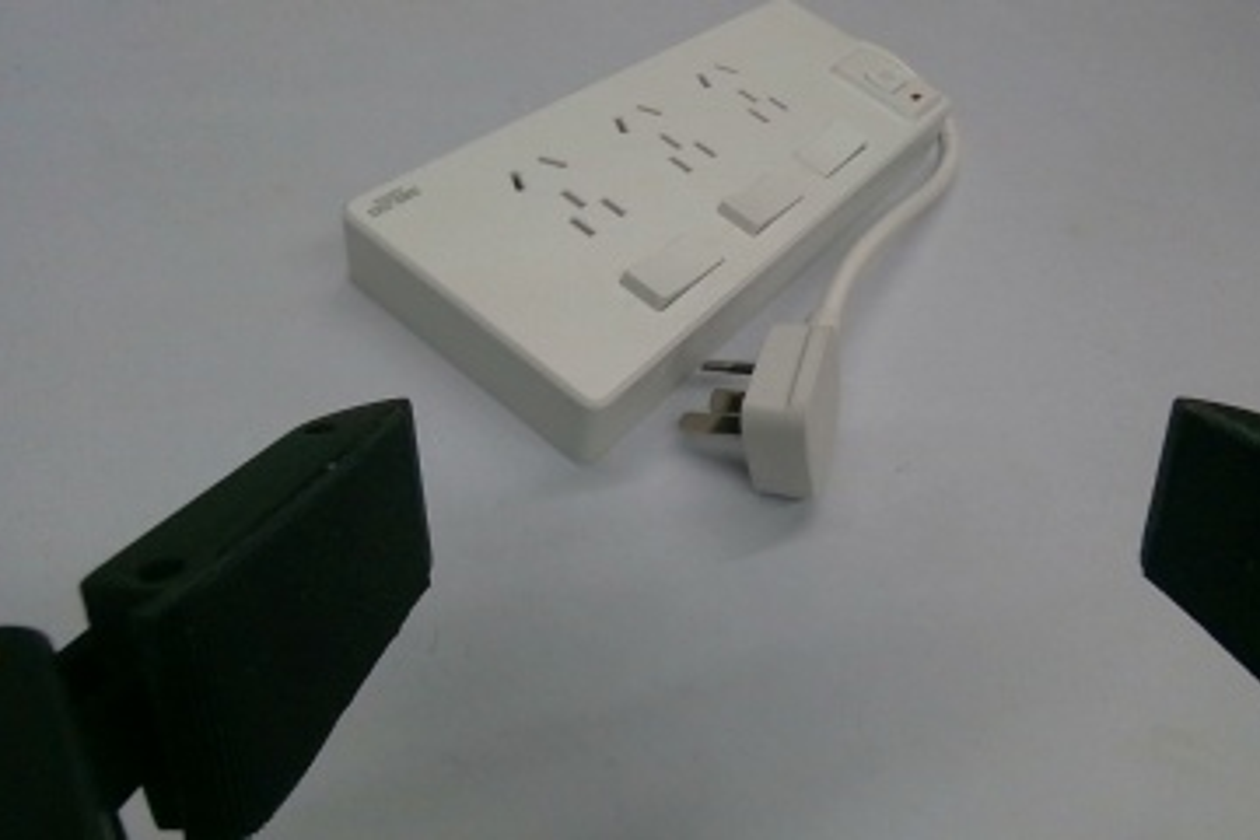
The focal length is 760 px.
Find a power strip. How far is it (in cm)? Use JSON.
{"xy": [579, 253], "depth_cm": 19.8}
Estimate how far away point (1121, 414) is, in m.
0.255
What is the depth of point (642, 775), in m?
0.153
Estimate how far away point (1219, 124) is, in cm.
41.2
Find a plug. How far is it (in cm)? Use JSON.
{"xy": [778, 414], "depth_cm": 17.3}
